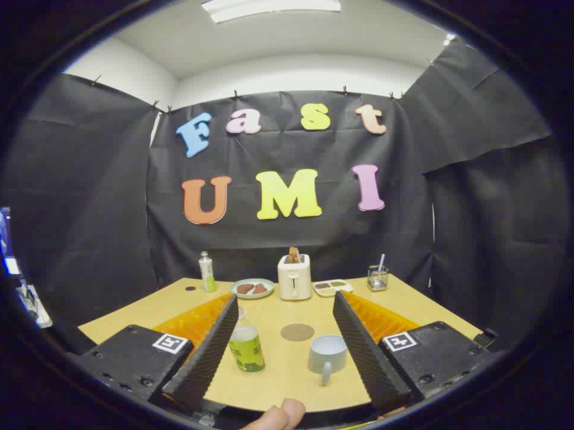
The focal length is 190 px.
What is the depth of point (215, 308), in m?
0.117
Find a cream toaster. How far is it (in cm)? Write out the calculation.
Position in the image: (294, 278)
Opposite edges: (278, 278), (310, 276)
Apparent span = √((310 - 278)² + (278 - 276)²) = 32 px
True span ≈ 11.9 cm
Distance from the camera = focal length · true span / apparent span = 190 · 11.9 / 32 = 70.7 cm
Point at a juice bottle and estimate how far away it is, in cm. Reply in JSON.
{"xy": [246, 346], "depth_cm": 25.7}
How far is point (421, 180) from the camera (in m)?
0.929
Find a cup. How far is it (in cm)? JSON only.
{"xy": [327, 353], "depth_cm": 25.2}
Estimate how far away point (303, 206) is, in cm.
99.9
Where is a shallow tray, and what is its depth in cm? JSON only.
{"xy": [332, 288], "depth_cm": 73.8}
